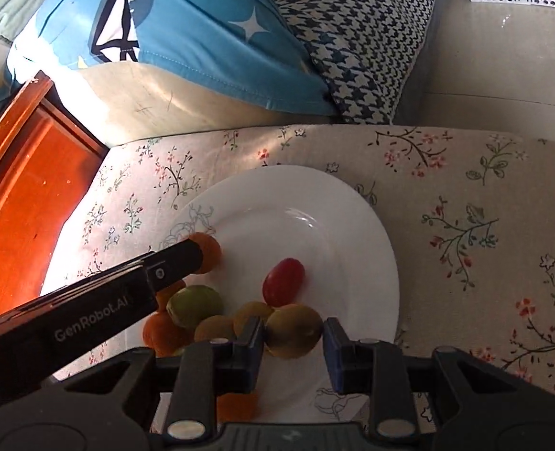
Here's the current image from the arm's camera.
What's the distance to point (495,227) from the camera position? Roughly is fine.
18cm.
If I drew a straight line from point (61,215) to point (207,412), how long would it be? Roughly is fine.
46cm.
Looking at this photo, what's the depth of point (207,412)? Roughly is fine.
6cm.
From where the camera stands, is point (238,26) or point (159,169) closer?
Point (238,26).
Nearer to camera: point (61,215), or point (244,196)?
Point (244,196).
If you measured straight from point (495,227) to point (232,219) with a ruler, what would you get? Roughly is fine.
18cm.
